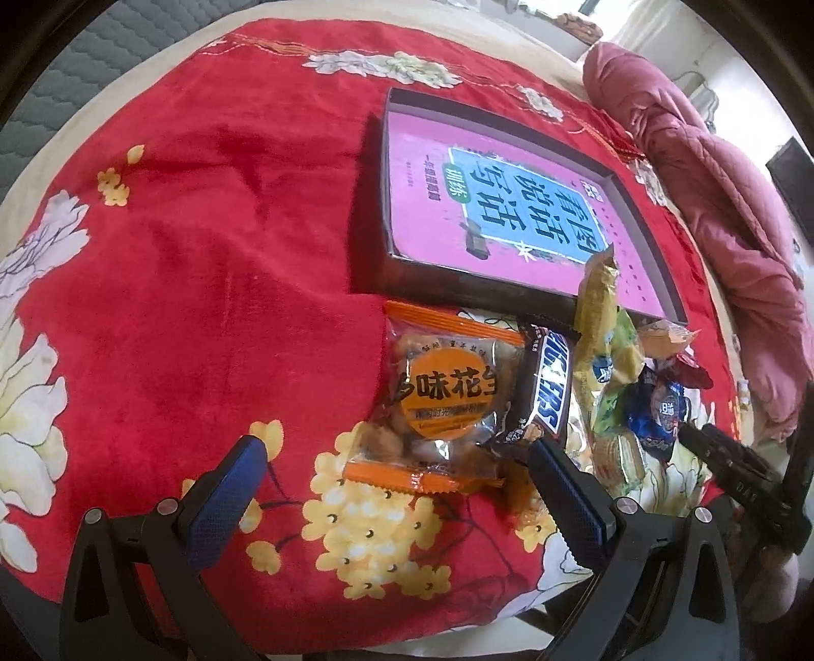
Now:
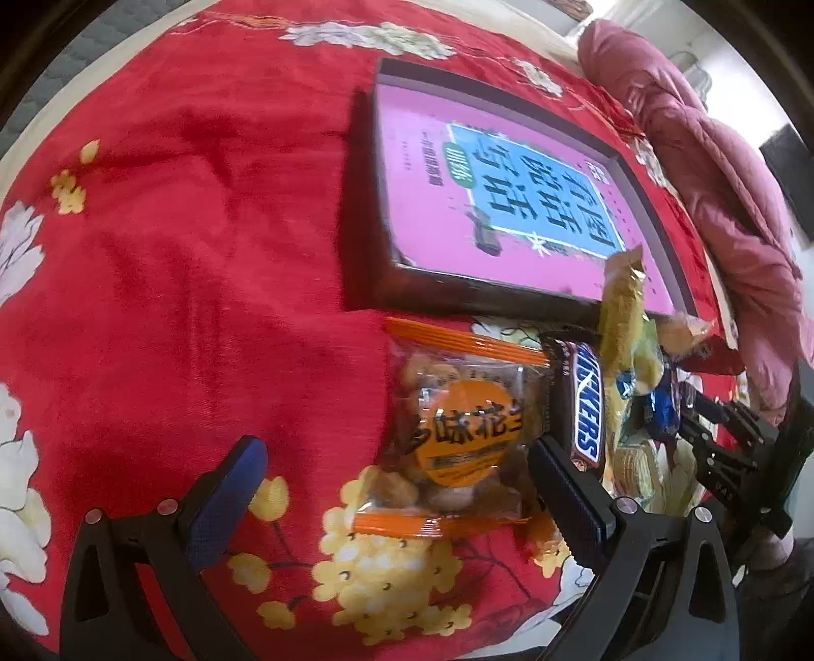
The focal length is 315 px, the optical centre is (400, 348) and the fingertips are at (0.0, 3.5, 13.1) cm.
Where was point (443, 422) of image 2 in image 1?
[425, 380]
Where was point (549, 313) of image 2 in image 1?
[532, 309]
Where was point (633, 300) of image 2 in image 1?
[605, 293]
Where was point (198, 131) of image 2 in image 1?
[232, 146]
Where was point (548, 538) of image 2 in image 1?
[528, 509]
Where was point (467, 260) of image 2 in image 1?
[457, 259]
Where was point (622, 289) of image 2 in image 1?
[596, 282]
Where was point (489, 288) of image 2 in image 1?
[476, 281]
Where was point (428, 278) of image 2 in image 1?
[422, 270]
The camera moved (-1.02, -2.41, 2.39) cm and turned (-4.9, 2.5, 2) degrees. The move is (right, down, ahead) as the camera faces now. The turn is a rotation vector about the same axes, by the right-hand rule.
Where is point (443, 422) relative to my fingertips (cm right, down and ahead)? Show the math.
In image 1: (425, 380)
Lens distortion: small
With the camera's turn undone = (425, 380) rotated by (4.9, -2.5, -2) degrees = (412, 352)
Shift in y = 352 - 422 = -70 px
Pixels from centre = 352 - 348 = 4 px
Depth = (focal length * move down - pixels from centre * move ahead) / shift = (315 * (-2.41) - 4 * 2.39) / (-70) = (-759.15 - 9.56) / (-70) = -768.71 / (-70) = 11.0 cm
Right of the camera: about 1.6 cm
Down from the camera: about 2.7 cm
Offset = (right, down, depth) - fingertips = (1.6, 2.7, 11.0) - (0.0, 3.5, 13.1) = (1.6, -0.8, -2.1) cm
Between the fingers? maybe
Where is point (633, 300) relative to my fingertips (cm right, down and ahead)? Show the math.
In image 1: (605, 293)
Lens distortion: too large to triangulate
Estimated depth: about 12.7 cm
Right of the camera: about 11.9 cm
Down from the camera: about -2.4 cm
Offset = (right, down, depth) - fingertips = (11.9, -2.4, 12.7) - (0.0, 3.5, 13.1) = (11.9, -5.9, -0.4) cm
Between the fingers? no
